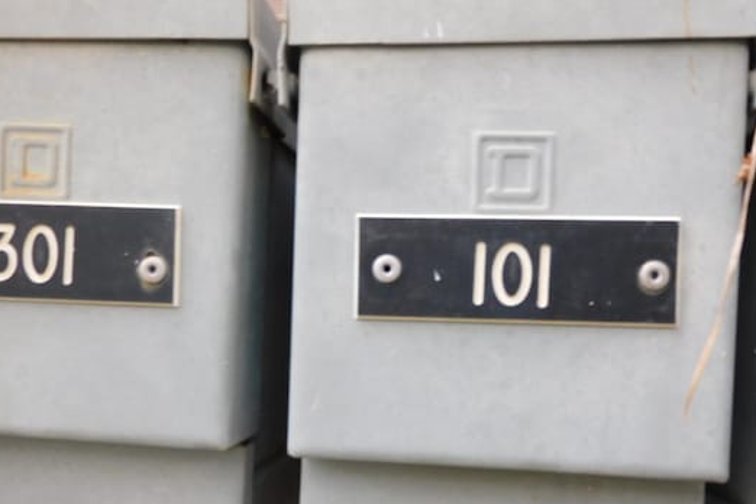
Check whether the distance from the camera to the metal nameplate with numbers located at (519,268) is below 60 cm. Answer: yes
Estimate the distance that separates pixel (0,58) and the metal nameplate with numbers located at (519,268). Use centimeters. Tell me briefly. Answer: My estimate is 24.5 cm.
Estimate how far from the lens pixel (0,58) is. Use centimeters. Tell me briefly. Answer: Close to 37.8 cm.
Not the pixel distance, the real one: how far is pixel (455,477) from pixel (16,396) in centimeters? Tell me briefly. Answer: Around 19.7 cm, point to point.
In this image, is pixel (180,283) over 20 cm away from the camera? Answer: yes
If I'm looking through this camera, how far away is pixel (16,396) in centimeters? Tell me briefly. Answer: That's 38.0 cm.
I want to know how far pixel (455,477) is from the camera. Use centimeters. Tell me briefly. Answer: I'd say 37.4 cm.
